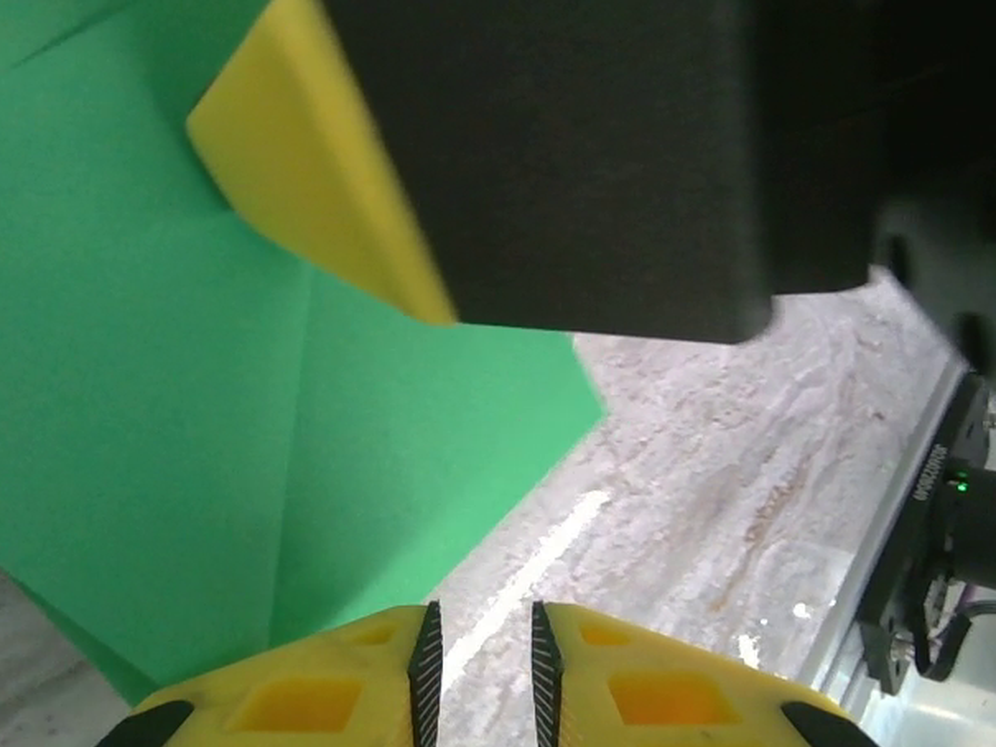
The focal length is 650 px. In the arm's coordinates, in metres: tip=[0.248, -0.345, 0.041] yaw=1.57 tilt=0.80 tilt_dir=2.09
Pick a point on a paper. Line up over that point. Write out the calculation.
Paper: pixel (140, 379)
Going straight down, the gripper lands at: (380, 585)
Gap right in the image: about -0.038 m
Gap up in the image: about 0.038 m
Image right, in the arm's axes = (cos(yaw), sin(yaw)) = (cos(1.57), sin(1.57)) = (0.001, 1.000)
Image up, in the arm's axes = (-sin(yaw), cos(yaw)) = (-1.000, 0.001)
Move = gap right * image right + gap up * image up = -0.038 * (0.001, 1.000) + 0.038 * (-1.000, 0.001) = (-0.038, -0.038) m
New position = tip + move = (0.248, -0.345) + (-0.038, -0.038) = (0.210, -0.383) m
Distance to move = sqrt((-0.038)^2 + (-0.038)^2) = 0.054 m
Already lined up (within 0.02 m)? 0.054 >= 0.02, so no
